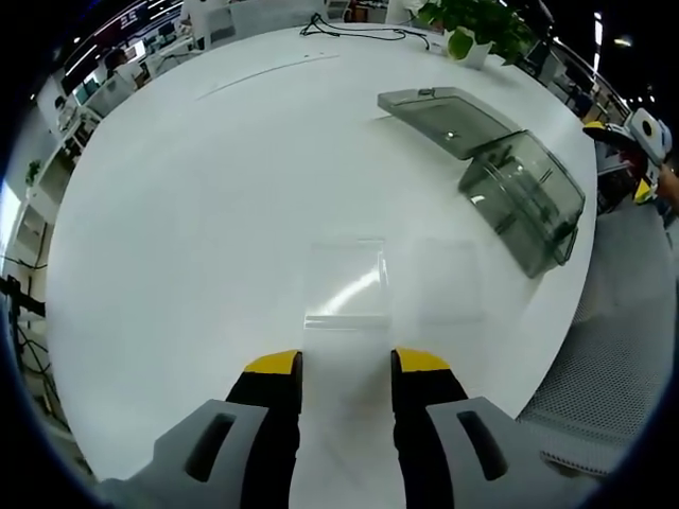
The camera's distance to the spot at pixel <292, 319> comes out to 5.2 in.
The spot at pixel <366, 226> is at a depth of 6.3 in.
The camera's distance to the spot at pixel <344, 386> comes out to 4.6 in.
The depth of the spot at pixel <523, 322> is 5.3 in.
The distance separating the spot at pixel <274, 260> and the spot at pixel <358, 132> is roughly 6.1 in.
From the camera's viewpoint, the farther of the spot at pixel <358, 132> and the spot at pixel <274, 260> is the spot at pixel <358, 132>.
